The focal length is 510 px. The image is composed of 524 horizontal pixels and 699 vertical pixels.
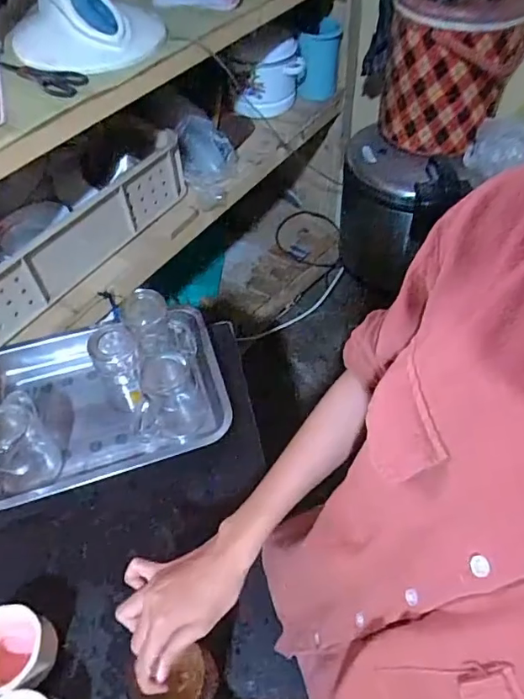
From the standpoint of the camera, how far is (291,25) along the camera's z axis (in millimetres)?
1196

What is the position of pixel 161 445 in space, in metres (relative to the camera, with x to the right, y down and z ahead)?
(-0.143, 0.135, 0.725)

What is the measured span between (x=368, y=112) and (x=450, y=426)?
1617mm

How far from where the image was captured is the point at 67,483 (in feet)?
2.206

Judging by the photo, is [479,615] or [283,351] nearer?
[479,615]

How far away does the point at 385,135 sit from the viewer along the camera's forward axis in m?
1.231

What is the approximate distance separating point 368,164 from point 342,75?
48.7 centimetres

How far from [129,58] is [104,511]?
70.4cm

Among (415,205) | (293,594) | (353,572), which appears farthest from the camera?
(415,205)

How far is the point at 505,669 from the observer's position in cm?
24.7

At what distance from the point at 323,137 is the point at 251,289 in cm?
55.2

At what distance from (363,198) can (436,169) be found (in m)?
0.176

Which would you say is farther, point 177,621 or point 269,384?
point 269,384

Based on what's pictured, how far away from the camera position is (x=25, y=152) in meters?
0.707

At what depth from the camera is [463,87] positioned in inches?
43.69

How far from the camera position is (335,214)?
1869 mm

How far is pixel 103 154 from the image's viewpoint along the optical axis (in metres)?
1.019

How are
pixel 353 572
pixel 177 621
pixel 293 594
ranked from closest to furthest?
1. pixel 353 572
2. pixel 177 621
3. pixel 293 594

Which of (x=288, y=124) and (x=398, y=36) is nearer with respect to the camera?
(x=398, y=36)

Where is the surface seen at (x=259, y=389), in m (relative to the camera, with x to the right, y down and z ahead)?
(-0.007, 0.119, 1.557)

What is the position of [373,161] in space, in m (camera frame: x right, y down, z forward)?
(0.275, -0.468, 1.230)

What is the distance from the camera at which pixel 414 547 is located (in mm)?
313

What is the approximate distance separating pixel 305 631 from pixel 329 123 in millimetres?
1486
